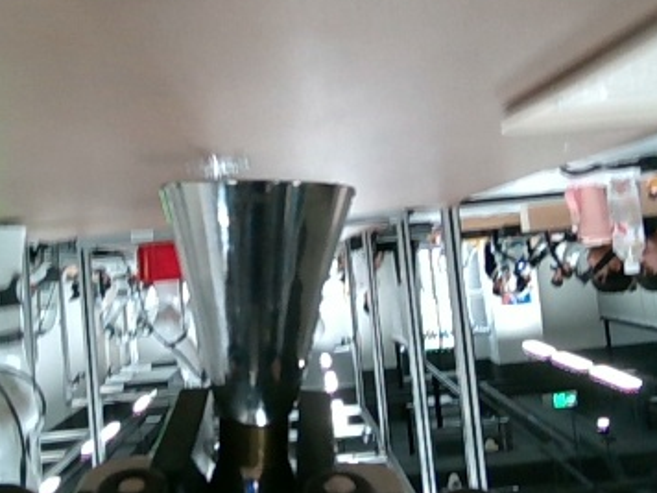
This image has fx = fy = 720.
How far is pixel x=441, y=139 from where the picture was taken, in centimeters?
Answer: Approx. 72.7 cm.
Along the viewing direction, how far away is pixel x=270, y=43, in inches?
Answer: Approx. 13.7 in.
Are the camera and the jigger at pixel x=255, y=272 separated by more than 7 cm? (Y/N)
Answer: Y.
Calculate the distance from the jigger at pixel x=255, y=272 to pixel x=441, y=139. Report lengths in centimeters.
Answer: Approx. 62.4 cm.
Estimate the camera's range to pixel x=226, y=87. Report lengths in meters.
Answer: Approx. 0.424 m.
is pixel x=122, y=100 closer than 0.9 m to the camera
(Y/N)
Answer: Y.
